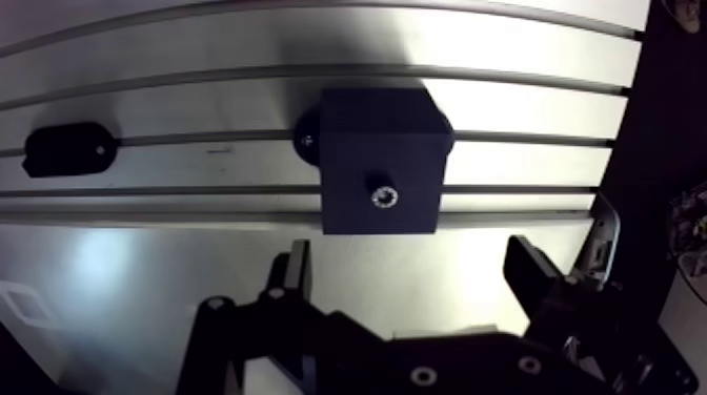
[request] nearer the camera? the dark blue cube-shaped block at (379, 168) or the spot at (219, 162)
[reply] That would be the dark blue cube-shaped block at (379, 168).
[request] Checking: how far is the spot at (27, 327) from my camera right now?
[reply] It's 46.8 cm away.
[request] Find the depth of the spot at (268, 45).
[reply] The depth is 25.6 cm.
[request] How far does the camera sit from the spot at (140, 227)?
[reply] Close to 33.7 cm.
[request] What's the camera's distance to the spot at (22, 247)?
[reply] Close to 36.5 cm.
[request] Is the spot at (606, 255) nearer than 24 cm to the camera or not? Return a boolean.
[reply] false
